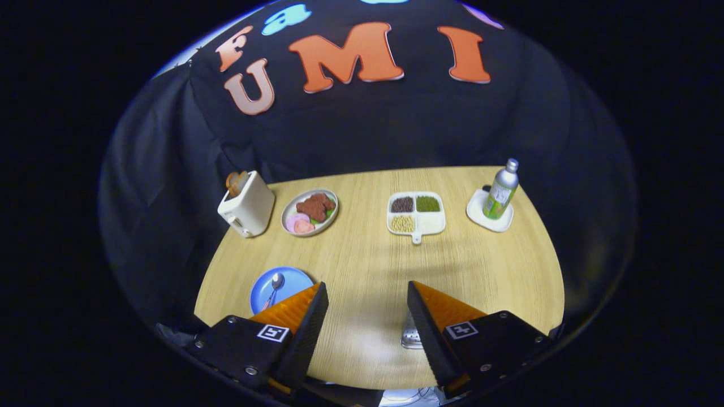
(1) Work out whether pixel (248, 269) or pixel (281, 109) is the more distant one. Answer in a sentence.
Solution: Of pixel (248, 269) and pixel (281, 109), the more distant from the viewpoint is pixel (281, 109).
